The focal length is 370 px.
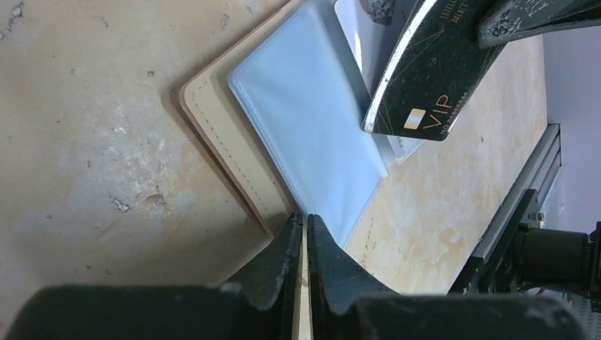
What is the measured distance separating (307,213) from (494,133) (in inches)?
11.14

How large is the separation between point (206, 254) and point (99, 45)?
72 millimetres

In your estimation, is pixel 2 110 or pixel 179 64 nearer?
pixel 2 110

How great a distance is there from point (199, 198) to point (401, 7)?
0.126 m

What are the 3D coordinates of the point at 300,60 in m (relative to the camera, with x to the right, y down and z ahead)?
(0.000, -0.043, 0.145)

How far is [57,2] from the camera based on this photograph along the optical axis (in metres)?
0.094

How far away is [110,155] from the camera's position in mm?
104

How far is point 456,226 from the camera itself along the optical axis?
292 millimetres

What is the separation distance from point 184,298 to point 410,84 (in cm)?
15.8

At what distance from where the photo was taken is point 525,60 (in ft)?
1.433

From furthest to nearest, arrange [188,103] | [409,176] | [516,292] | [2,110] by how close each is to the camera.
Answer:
[516,292] > [409,176] > [188,103] > [2,110]

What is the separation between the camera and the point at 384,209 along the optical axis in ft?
0.694

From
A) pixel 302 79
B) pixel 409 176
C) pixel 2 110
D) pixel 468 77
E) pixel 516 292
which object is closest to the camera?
pixel 2 110

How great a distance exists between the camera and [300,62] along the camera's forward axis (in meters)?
0.145

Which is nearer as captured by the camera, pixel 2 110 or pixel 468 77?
pixel 2 110

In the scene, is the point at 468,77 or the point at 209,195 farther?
the point at 468,77

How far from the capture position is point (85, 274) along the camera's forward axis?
3.92 inches

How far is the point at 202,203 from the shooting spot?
12.5 cm

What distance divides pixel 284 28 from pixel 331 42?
0.086 feet

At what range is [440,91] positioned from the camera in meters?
0.174

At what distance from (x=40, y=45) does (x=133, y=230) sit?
54 mm

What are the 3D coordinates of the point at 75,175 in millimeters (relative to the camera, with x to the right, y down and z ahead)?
(-60, 1, 97)

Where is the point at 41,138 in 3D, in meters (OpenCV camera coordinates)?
(-0.065, -0.008, 0.092)
